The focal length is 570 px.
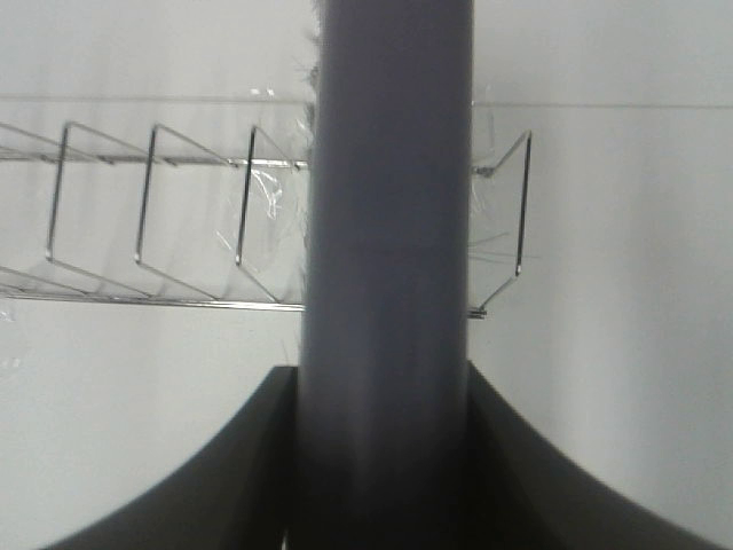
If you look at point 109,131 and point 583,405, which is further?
point 109,131

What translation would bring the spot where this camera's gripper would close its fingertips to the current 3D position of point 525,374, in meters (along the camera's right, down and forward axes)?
(0.085, 0.033, 0.189)

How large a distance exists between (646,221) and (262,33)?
0.807 ft

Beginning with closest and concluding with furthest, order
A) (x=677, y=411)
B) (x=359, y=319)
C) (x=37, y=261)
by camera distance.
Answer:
1. (x=359, y=319)
2. (x=677, y=411)
3. (x=37, y=261)

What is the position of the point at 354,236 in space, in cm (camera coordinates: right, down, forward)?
(-0.2, -0.3, 10.0)

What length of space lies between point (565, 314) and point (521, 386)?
46 millimetres

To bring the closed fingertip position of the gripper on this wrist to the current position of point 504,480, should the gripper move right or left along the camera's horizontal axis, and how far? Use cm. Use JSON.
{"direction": "right", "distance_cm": 1.8}

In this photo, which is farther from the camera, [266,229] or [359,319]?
[266,229]

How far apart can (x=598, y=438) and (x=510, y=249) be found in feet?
0.36

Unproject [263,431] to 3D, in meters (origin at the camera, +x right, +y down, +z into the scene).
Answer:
(-0.016, 0.027, 0.088)

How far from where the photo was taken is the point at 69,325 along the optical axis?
331 mm

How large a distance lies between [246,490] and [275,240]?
0.860 feet

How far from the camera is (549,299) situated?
314 millimetres

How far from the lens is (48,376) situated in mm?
328

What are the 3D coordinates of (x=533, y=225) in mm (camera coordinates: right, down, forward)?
(93, -17, 320)

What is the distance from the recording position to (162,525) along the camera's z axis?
0.07 m

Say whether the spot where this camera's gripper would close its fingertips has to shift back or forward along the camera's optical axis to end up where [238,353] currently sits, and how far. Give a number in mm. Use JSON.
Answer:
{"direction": "forward", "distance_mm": 202}

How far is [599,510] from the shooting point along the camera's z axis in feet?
0.22

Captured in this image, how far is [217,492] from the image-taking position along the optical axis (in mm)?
72

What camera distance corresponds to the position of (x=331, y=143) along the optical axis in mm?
106

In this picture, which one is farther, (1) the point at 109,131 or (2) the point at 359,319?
(1) the point at 109,131

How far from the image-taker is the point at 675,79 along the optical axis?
325 millimetres

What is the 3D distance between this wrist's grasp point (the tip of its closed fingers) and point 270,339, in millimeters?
210

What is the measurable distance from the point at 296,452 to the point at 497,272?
0.25 m

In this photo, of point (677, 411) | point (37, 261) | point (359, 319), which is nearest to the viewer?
point (359, 319)

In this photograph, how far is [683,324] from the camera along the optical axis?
307 mm

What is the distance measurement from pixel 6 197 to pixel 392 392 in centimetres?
33.6
